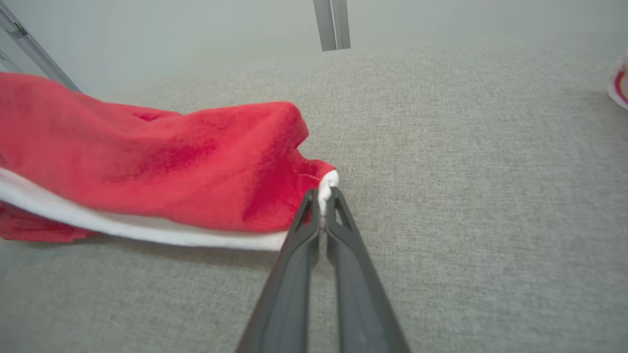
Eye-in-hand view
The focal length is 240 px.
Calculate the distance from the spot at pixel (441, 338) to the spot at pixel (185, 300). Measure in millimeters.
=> 125 mm.
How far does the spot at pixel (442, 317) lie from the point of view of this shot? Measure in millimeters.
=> 100 mm.
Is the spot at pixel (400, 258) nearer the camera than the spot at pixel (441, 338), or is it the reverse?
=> The spot at pixel (441, 338).
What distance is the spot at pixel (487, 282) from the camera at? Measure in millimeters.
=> 104 mm.
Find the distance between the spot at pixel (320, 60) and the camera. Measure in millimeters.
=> 301 mm.
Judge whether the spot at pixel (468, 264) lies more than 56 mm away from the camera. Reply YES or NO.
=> YES.
